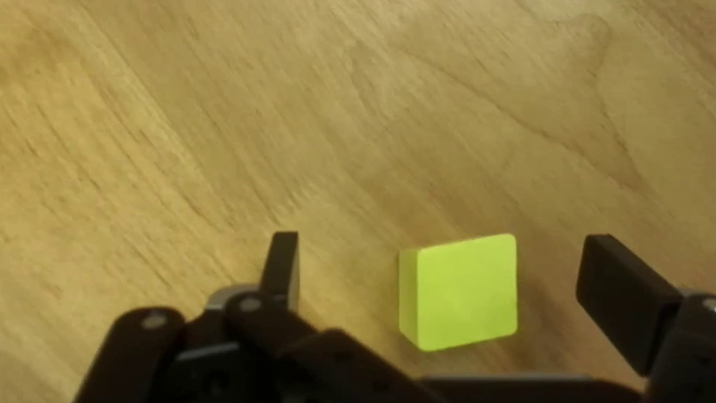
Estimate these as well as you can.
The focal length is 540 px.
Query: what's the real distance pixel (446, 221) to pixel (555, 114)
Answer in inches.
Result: 2.2
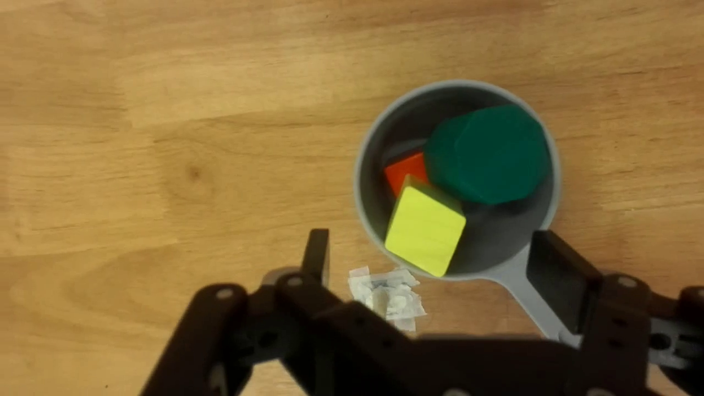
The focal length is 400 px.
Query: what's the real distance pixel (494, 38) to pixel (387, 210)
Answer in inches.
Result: 4.1
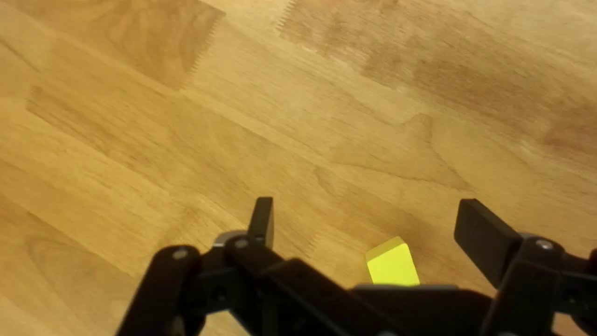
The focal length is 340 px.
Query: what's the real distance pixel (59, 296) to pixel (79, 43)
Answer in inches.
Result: 8.7
